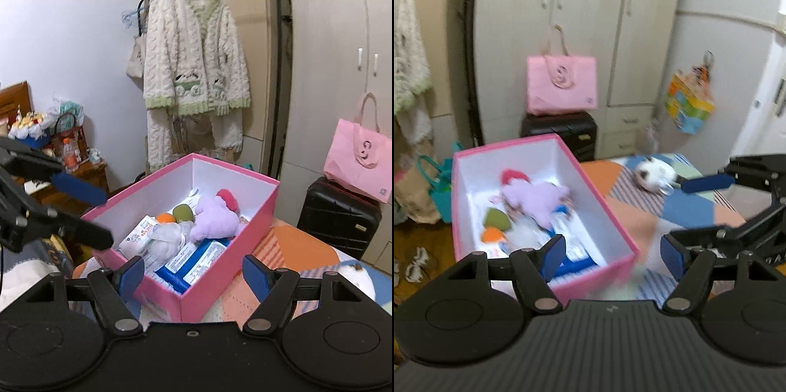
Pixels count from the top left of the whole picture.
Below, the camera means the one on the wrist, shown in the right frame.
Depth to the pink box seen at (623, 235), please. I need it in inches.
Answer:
10.8
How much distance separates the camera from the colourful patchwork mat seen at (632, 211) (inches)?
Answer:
17.5
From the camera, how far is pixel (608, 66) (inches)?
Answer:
40.6
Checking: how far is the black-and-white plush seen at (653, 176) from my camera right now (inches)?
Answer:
17.6
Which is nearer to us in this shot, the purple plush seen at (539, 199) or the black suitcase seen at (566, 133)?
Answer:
purple plush
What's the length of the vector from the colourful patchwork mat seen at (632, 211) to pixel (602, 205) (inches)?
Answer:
6.0
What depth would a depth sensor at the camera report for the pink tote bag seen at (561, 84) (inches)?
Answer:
35.7
